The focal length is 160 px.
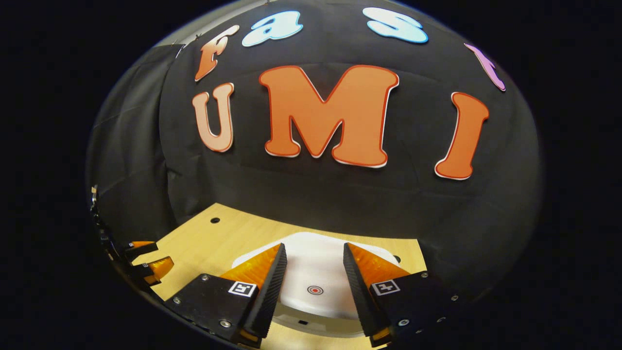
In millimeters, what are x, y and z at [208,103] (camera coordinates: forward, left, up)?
(436, 402, 335)

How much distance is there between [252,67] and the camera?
1.085 ft

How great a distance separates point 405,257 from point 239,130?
2.714 ft

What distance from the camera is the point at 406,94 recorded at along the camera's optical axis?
0.264 metres

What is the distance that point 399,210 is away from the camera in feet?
1.471

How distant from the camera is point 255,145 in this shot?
477 mm

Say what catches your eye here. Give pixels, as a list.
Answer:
- lid (316, 272)

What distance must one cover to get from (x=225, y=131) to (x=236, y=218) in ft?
1.542

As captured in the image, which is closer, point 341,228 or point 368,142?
point 368,142

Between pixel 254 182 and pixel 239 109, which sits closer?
pixel 239 109

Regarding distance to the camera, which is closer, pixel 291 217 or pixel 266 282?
pixel 266 282

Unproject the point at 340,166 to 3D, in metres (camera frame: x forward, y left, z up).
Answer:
(0.427, -0.082, 0.040)

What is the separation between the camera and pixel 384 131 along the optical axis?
0.336 m

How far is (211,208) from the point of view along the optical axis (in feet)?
2.413

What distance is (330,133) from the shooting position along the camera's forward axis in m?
0.377

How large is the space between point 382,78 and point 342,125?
6.94 inches

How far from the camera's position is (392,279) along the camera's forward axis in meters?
0.064

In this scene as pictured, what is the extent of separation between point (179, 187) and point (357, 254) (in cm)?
87.1
